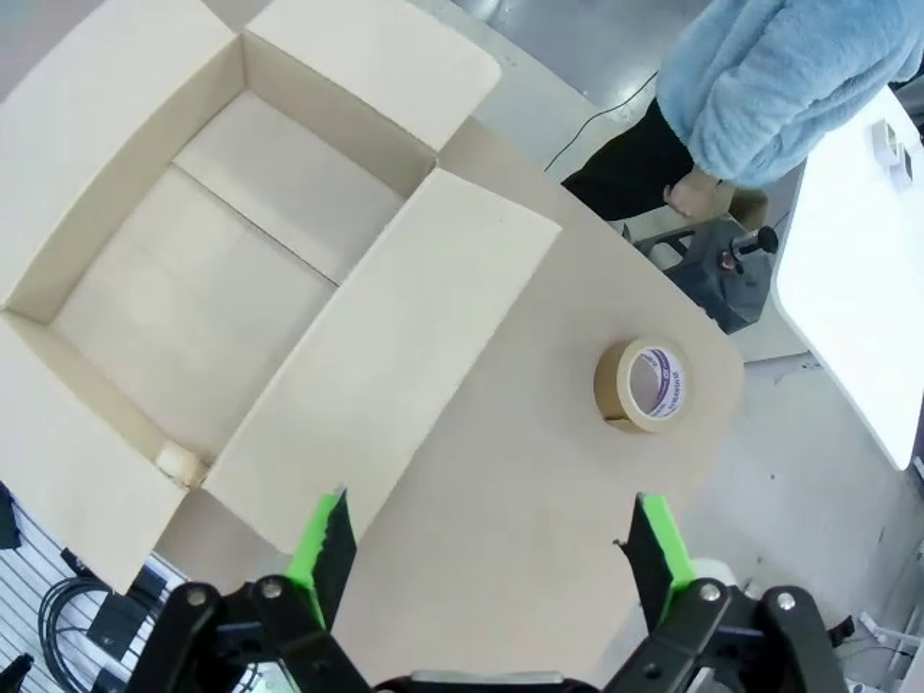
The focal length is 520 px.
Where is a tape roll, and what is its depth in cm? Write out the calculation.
Pixel: (624, 381)
Endpoints: (639, 430), (647, 337)
Size in pixels = √((647 − 639)² + (430 − 337)²) = 93 px
Actual size ≈ 10.2 cm
Depth = focal length × actual size ÷ size in pixels = 520 × 10.2 ÷ 93 = 57.0 cm
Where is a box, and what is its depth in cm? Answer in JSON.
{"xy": [254, 292], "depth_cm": 48.2}
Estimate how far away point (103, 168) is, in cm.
35.9
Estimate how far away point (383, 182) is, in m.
0.528
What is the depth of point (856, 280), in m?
0.780
